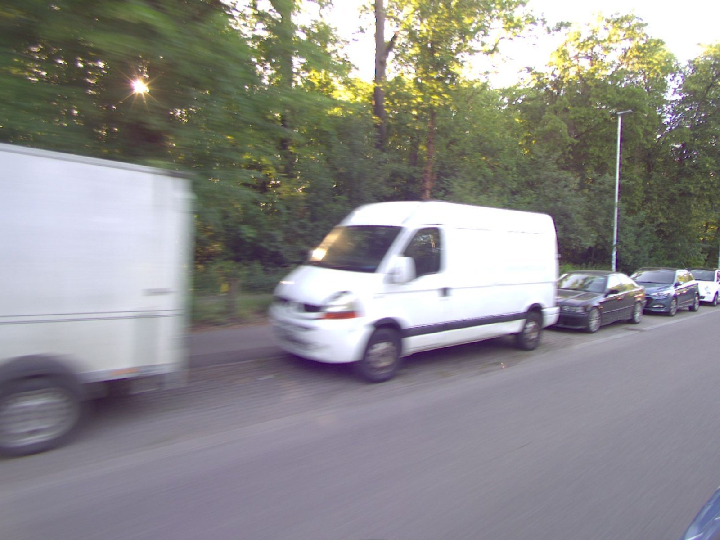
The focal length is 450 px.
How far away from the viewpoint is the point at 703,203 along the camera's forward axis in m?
28.4

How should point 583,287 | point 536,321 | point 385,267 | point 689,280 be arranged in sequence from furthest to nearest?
point 689,280 → point 583,287 → point 536,321 → point 385,267

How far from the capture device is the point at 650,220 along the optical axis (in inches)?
1135

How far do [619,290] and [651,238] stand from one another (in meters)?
21.4

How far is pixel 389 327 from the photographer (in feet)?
20.7

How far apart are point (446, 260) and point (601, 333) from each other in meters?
5.51

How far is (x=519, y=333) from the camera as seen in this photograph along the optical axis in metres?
7.80

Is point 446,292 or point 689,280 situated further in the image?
point 689,280

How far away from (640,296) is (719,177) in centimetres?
2337

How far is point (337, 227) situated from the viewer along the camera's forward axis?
23.8 ft

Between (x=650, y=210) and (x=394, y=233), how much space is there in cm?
2963

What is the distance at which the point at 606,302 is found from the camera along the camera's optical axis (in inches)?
406

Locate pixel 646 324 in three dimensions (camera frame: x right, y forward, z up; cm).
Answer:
(736, 1124, -134)

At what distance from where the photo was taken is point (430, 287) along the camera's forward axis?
20.6 ft

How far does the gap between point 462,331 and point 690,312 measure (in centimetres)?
1161

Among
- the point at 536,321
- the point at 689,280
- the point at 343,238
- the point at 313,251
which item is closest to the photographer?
the point at 343,238

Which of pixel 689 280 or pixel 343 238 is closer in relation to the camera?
pixel 343 238

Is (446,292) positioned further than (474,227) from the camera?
No

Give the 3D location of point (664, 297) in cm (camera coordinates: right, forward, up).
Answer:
(935, 1342, -82)

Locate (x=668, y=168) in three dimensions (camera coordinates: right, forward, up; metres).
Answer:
(21.21, 29.96, 6.72)

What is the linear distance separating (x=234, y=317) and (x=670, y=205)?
35.8 meters

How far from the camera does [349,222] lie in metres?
7.05

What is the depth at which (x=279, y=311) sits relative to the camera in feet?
20.6
